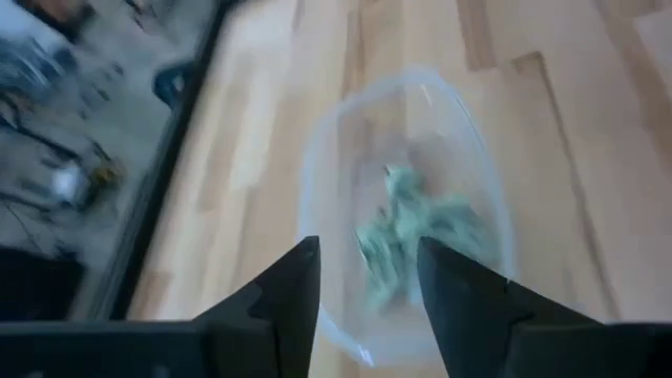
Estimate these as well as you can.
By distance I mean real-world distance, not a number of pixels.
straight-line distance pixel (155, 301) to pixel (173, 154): 16.3 cm.
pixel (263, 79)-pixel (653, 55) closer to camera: Pixel (653, 55).
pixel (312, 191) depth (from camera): 25.2 cm.
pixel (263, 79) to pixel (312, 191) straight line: 16.8 cm.
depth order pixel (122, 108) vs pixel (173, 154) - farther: Pixel (122, 108).
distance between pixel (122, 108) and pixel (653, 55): 345.3 cm.
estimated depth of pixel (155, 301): 29.1 cm.
